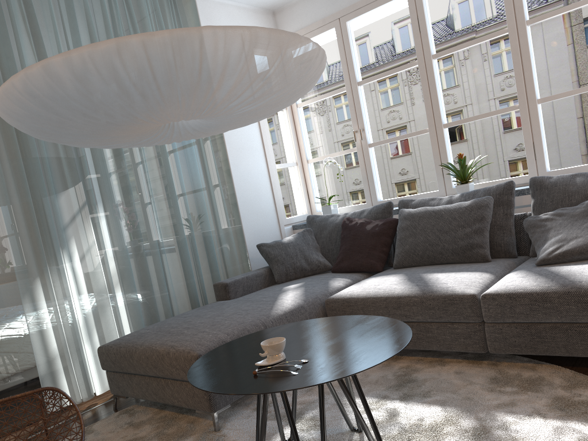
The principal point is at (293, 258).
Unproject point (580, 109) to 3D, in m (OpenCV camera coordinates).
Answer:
(28.16, -14.60, 49.86)

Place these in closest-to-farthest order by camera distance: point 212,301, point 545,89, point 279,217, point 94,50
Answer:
point 94,50, point 212,301, point 279,217, point 545,89

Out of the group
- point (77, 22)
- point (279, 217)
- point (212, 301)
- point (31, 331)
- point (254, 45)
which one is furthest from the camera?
point (279, 217)

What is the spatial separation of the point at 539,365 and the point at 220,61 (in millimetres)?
2010

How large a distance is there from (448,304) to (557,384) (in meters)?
0.60

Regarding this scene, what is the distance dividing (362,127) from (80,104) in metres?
2.96

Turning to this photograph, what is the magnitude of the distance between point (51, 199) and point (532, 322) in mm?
2749

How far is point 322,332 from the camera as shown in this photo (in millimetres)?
2069

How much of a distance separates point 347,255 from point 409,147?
61513 millimetres

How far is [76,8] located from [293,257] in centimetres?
221

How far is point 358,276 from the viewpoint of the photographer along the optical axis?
3540 millimetres

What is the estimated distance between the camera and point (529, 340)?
2.36 m

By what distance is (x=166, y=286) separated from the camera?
364 centimetres

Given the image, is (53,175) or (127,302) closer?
(53,175)

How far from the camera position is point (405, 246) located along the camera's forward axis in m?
3.41

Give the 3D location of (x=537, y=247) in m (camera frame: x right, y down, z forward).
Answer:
(1.35, -0.06, 2.81)

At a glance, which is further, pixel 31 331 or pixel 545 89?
pixel 545 89

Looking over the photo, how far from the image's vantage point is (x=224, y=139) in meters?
4.17

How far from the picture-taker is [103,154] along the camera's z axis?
335 centimetres

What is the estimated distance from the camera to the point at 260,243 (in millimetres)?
4390

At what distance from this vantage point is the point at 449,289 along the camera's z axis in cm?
264

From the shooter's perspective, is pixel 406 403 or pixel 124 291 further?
pixel 124 291

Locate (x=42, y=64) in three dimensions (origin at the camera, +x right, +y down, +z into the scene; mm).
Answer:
(-843, -651, 1704)
